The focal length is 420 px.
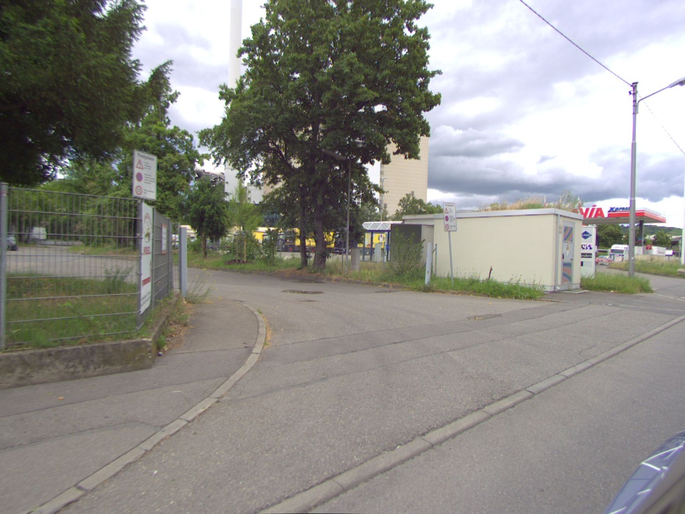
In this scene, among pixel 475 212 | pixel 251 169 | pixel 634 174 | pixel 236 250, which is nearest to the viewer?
pixel 475 212

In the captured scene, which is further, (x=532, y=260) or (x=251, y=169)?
(x=251, y=169)

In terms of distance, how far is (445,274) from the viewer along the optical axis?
53.5 ft

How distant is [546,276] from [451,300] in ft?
16.7

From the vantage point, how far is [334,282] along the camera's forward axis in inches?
657

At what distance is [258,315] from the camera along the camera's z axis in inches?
303

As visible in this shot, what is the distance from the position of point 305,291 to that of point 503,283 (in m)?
6.60

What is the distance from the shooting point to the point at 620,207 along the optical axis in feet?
141

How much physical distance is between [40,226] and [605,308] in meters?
12.9

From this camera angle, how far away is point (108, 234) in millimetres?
4325

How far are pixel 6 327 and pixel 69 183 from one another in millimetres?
62466

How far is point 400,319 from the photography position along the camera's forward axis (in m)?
8.66

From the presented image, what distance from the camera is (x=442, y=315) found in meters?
9.55

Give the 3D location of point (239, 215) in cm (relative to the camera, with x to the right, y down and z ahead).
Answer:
(-616, -239, 2495)

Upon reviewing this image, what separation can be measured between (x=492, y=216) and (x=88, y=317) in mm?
15002

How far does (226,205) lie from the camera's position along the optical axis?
2806 cm

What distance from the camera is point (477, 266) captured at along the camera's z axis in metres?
17.2

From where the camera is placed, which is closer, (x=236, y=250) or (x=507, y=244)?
(x=507, y=244)

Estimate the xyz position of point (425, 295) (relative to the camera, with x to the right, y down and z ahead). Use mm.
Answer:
(2534, 1146, 13247)

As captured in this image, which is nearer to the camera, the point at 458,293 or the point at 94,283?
the point at 94,283

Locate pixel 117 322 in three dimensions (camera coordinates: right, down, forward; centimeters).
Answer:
(-278, 77, 507)

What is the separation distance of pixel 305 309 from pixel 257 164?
14.8 m

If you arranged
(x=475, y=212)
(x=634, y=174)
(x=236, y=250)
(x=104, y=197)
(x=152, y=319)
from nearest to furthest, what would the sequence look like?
(x=104, y=197)
(x=152, y=319)
(x=475, y=212)
(x=634, y=174)
(x=236, y=250)
